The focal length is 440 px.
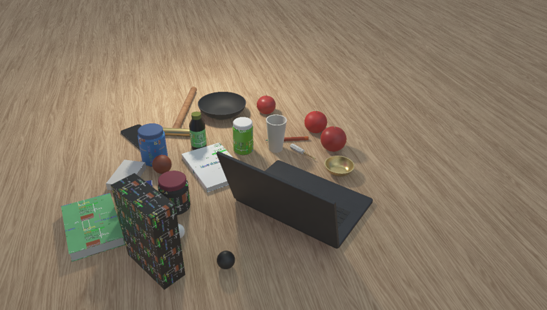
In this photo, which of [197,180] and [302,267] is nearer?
[302,267]

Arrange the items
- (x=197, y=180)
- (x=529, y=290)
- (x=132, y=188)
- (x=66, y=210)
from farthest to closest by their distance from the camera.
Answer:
(x=197, y=180) > (x=66, y=210) > (x=529, y=290) > (x=132, y=188)

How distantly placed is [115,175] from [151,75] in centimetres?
72.4

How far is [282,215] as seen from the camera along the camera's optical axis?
3.658 feet

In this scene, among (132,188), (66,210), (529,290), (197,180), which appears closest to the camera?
(132,188)

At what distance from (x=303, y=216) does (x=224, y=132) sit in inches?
22.29

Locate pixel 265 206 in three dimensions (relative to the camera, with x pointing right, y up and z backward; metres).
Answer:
(-0.021, -0.133, -1.135)

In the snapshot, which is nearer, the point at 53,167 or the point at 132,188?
the point at 132,188

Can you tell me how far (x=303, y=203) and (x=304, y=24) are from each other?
65.87 inches

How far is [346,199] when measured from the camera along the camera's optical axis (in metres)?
1.215

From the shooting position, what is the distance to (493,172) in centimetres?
135.5

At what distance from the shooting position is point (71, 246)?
1.033m

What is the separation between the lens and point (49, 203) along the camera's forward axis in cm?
119.3

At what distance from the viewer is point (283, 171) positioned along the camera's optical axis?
131.4 cm

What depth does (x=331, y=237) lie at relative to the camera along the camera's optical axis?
1049 mm

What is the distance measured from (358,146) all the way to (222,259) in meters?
0.664

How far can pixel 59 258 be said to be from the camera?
1037 mm

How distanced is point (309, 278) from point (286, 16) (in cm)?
188.5

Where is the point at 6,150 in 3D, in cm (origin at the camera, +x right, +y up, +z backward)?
(-85.2, 1.5, -139.3)

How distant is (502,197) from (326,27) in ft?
4.799

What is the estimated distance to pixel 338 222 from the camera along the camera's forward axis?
3.743ft

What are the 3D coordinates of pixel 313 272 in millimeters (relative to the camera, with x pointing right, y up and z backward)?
(94, -274, -1021)

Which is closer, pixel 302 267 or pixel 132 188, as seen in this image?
pixel 132 188
